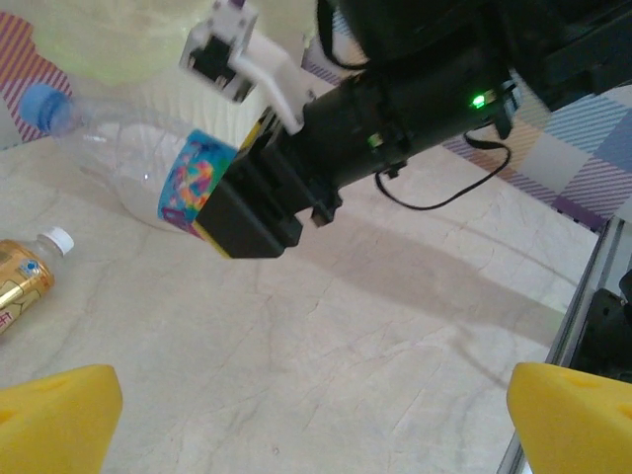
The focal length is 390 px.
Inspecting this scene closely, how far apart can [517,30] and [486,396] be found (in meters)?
0.363

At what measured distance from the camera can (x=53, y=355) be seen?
1.183ft

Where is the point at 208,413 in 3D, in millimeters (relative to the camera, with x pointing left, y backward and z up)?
(92, -349, -159)

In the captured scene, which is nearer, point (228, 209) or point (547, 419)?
point (547, 419)

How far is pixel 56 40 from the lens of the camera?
0.958 ft

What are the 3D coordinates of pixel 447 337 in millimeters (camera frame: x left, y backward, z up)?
(-159, -447, -114)

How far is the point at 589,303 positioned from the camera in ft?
1.708

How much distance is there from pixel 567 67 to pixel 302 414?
0.331m

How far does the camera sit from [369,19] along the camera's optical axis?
165 millimetres

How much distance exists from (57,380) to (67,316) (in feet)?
1.198

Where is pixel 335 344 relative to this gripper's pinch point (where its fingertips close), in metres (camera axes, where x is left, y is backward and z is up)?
(-0.026, -0.324, -0.079)

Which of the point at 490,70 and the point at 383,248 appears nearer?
the point at 490,70

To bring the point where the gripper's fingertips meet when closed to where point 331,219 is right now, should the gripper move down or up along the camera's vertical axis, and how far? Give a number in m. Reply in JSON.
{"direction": "up", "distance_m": 0.046}

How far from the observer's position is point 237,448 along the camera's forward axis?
0.334 m

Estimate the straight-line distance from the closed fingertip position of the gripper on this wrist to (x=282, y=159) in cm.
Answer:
13.4

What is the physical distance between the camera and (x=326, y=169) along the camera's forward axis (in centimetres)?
22.6

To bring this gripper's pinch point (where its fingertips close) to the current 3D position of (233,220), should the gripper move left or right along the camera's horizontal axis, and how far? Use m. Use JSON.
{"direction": "left", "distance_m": 0.045}

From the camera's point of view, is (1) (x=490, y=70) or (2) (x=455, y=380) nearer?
(1) (x=490, y=70)

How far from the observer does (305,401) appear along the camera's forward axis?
370 mm

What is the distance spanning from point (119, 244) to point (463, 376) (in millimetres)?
418

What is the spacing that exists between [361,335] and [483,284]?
0.642 feet

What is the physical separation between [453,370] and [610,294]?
28.5 cm

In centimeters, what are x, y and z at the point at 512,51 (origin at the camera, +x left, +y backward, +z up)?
(-9.3, -17.7, 8.6)

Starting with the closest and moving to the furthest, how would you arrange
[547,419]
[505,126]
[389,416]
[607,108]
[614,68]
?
[547,419] → [614,68] → [505,126] → [389,416] → [607,108]

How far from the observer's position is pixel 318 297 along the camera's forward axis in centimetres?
45.4

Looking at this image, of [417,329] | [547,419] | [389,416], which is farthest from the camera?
[417,329]

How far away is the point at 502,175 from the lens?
2.518ft
